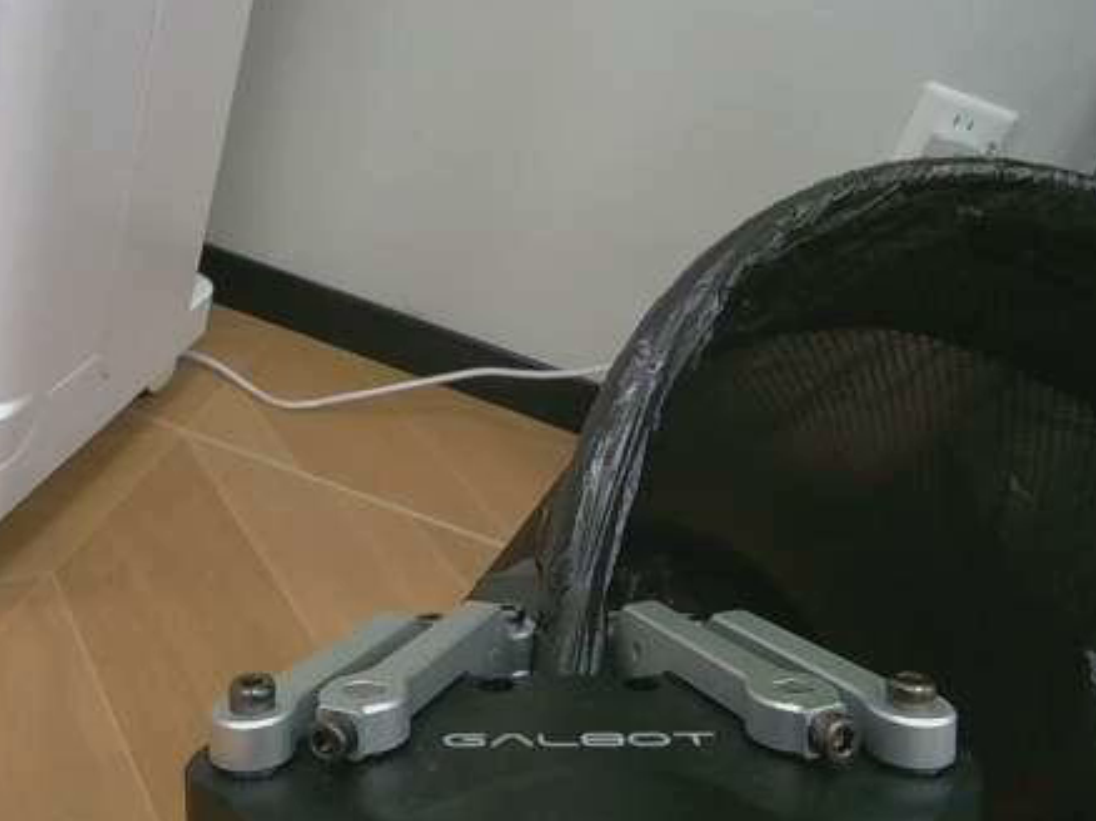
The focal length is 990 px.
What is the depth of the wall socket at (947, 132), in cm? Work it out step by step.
True span ≈ 8.1 cm
Edges: (912, 120), (1002, 151)
Apparent span = √((1002 - 912)² + (151 - 120)²) = 95 px
Distance = focal length × true span / apparent span = 990 × 8.1 / 95 = 84.4 cm
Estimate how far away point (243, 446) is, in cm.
81.1
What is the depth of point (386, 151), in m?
0.931
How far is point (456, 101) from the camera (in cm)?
90.3
